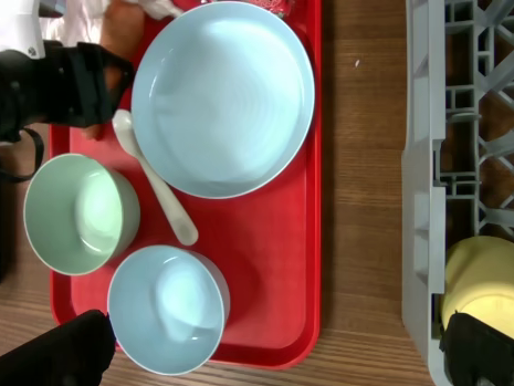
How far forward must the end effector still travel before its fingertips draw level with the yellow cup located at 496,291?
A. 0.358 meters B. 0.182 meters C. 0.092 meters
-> C.
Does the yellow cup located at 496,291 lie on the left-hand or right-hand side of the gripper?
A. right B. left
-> A.
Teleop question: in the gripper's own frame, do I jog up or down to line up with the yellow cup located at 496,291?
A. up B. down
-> B.
